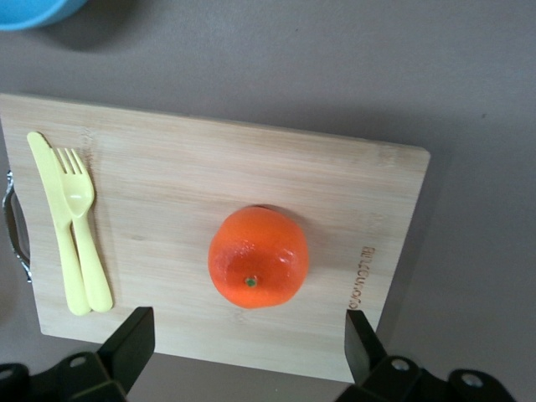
offset from gripper axis to the orange at (x=257, y=253): right: 0.1 centimeters; up: 2.5 centimeters
the orange at (x=257, y=253) forward offset from fingertips along the gripper's pointing direction: 5.6 centimeters
